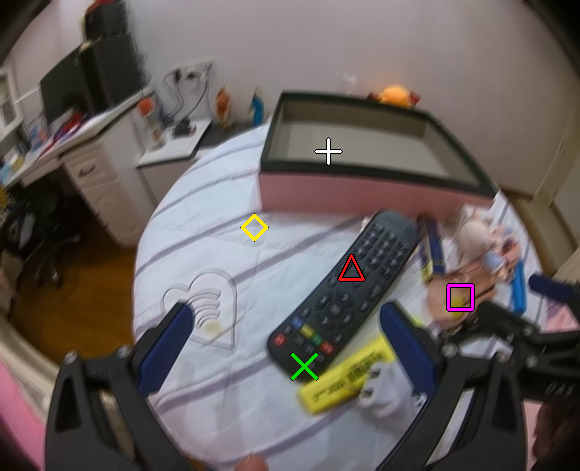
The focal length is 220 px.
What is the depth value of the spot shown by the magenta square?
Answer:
About 4.8 inches.
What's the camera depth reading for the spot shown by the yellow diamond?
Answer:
About 8.4 inches.
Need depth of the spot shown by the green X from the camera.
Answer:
About 5.1 inches.
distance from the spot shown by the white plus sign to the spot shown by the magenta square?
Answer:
About 9.8 inches.
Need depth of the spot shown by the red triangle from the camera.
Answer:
About 6.2 inches.
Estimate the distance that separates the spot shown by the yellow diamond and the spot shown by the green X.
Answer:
About 5.2 inches.
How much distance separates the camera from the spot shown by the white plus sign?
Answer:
About 11.6 inches.
